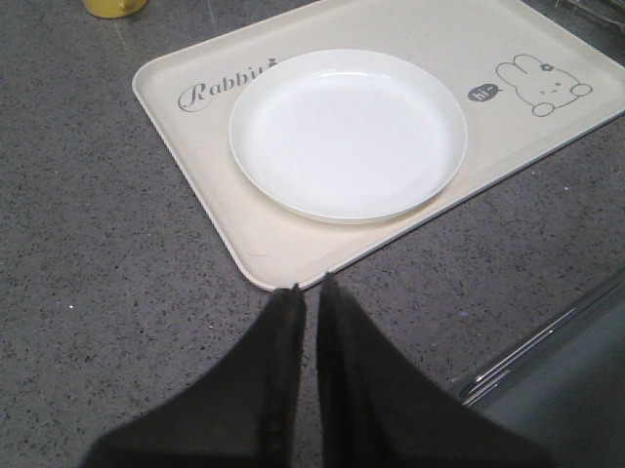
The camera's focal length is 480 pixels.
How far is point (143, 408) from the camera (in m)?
0.272
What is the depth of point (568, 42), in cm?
45.2
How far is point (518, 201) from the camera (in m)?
0.352
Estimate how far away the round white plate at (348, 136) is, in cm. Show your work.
Physical size ≈ 18.1 cm
Opposite edges: (229, 136), (466, 136)
Apparent size = 466 - 229 = 237 px
Depth = focal length × physical size / apparent size = 480 × 18.1 / 237 = 36.7 cm
